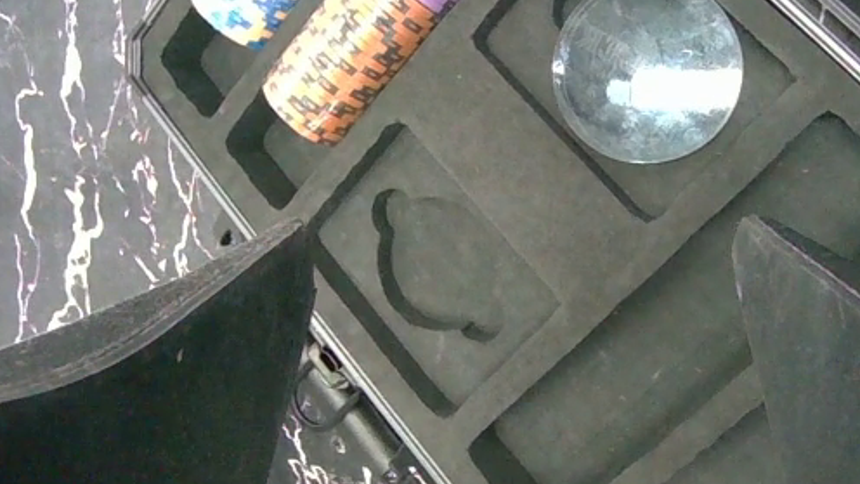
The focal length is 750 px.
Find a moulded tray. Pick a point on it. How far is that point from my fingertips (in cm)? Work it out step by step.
Where the fingertips would meet: pixel (525, 229), depth ≈ 14.9 cm
Moulded tray: pixel (531, 323), depth ≈ 27.1 cm
Ahead = object depth − fingertip depth = 27.1 − 14.9 = 12.2 cm
Right of the fingertips ≈ 0.1 cm
Down from the fingertips ≈ 5.0 cm
Total distance = √(ahead² + right² + down²) = √(12.2² + 0.1² + 5.0²) = 13.2 cm
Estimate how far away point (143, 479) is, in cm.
8.3
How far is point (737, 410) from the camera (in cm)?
23.7
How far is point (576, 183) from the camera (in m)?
0.254
